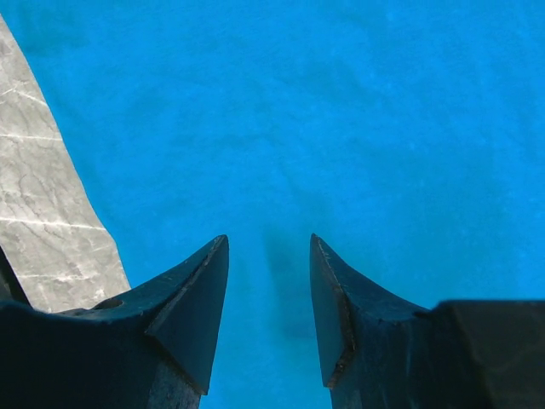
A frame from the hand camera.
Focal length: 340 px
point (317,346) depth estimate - 212 mm
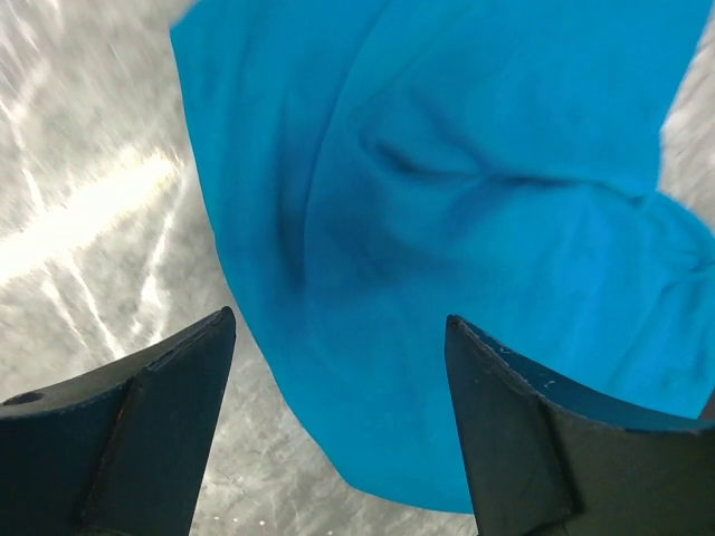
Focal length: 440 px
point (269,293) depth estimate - 217 mm
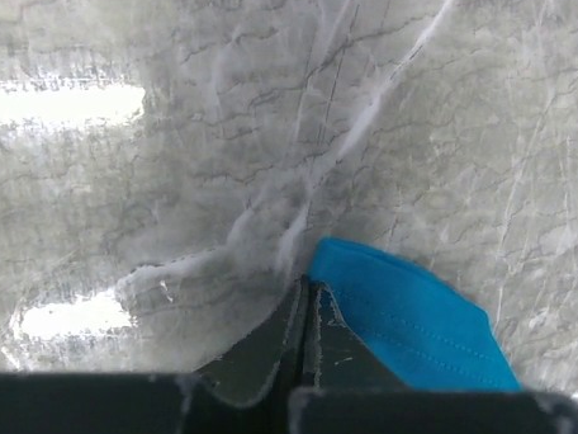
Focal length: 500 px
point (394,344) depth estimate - 155 mm
